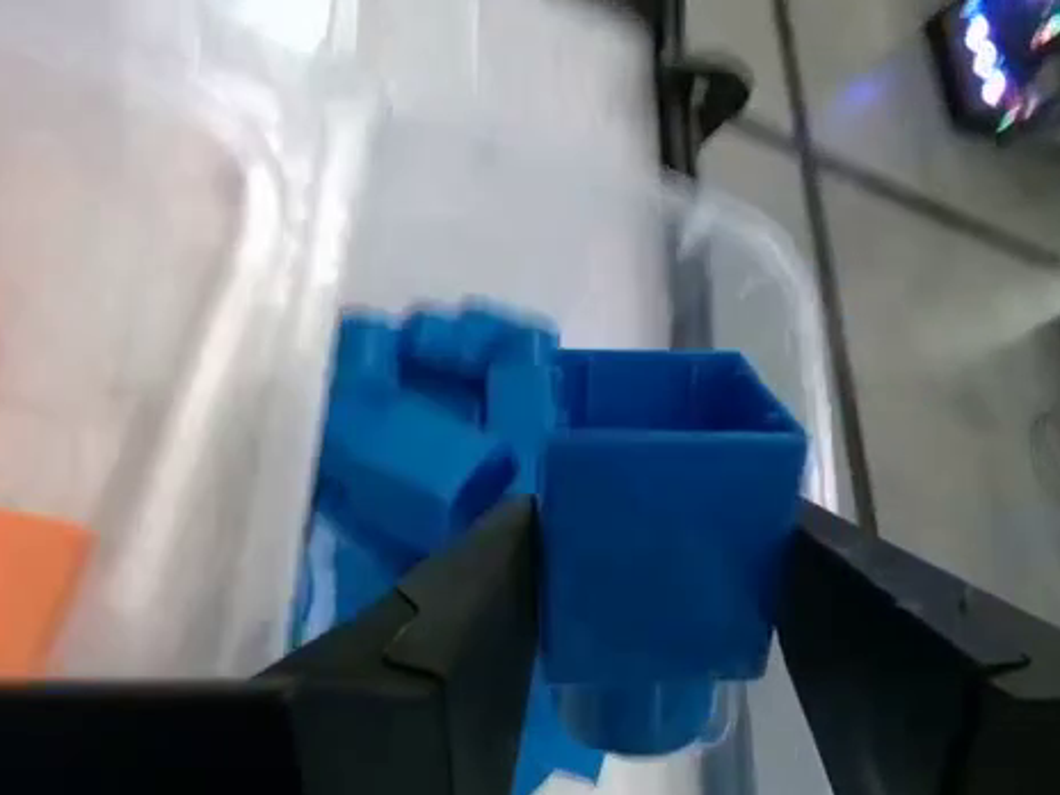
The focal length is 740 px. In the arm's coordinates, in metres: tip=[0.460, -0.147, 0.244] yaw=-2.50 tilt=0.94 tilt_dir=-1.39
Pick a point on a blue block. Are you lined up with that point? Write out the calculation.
Blue block: pixel (675, 455)
Spot straight below the gripper: (644, 538)
Gap right in the image ~ -0.012 m (measured in the arm's xy plane; from this camera angle, the point appears right of the landing spot)
Gap up in the image ~ 0.002 m
Image right, in the arm's axes = (cos(yaw), sin(yaw)) = (cos(-2.50), sin(-2.50)) = (-0.801, -0.598)
Image up, in the arm's axes = (-sin(yaw), cos(yaw)) = (0.598, -0.801)
Move = gap right * image right + gap up * image up = -0.012 * (-0.801, -0.598) + 0.002 * (0.598, -0.801) = (0.011, 0.006) m
Target = tip + move = (0.460, -0.147) + (0.011, 0.006) = (0.471, -0.141) m
Distance to move = sqrt(0.011**2 + 0.006**2) = 0.013 m
Lined up (within 0.02 m)? 0.013 < 0.02, so yes
